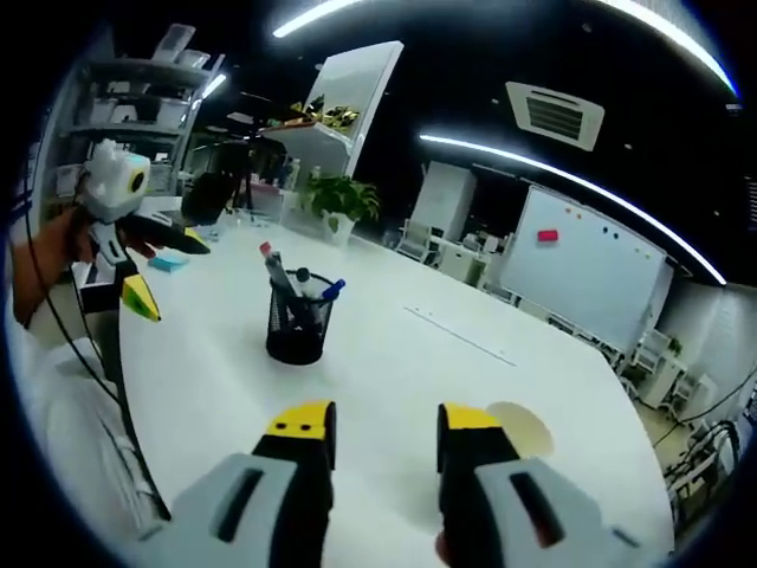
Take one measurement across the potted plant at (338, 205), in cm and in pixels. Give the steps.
True span ~ 28.2 cm
Edge pixels: (317, 216), (374, 188)
Apparent span = sqrt((374 - 317)**2 + (216 - 188)**2) = 64 px
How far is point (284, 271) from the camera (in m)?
0.251
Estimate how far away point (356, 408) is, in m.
0.257
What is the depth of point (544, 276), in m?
1.100
